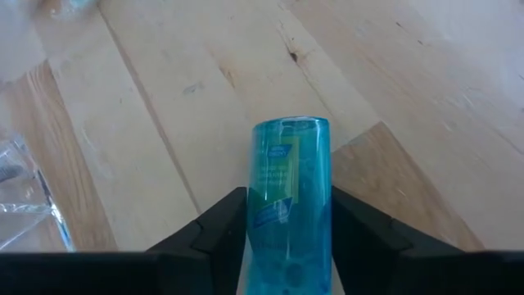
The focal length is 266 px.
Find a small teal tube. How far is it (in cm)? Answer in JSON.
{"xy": [288, 188], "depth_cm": 8.5}
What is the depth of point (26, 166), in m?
0.127
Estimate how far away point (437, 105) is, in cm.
9.7
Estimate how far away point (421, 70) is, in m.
0.101
